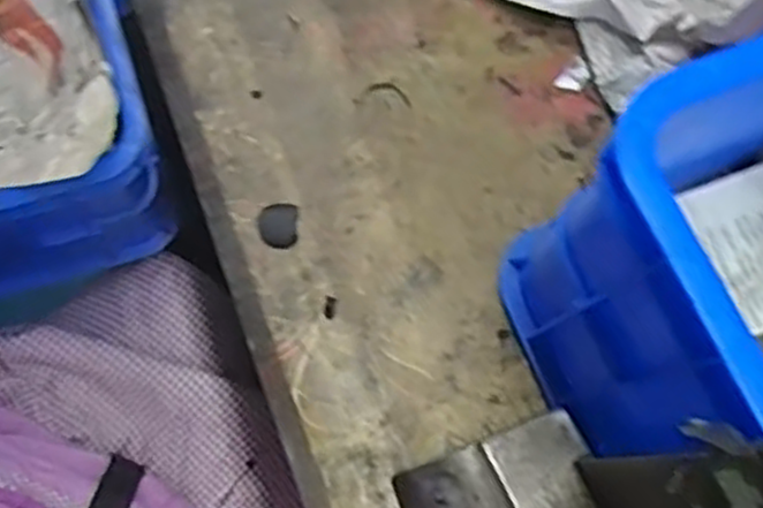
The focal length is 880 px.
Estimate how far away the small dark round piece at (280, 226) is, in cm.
50.3
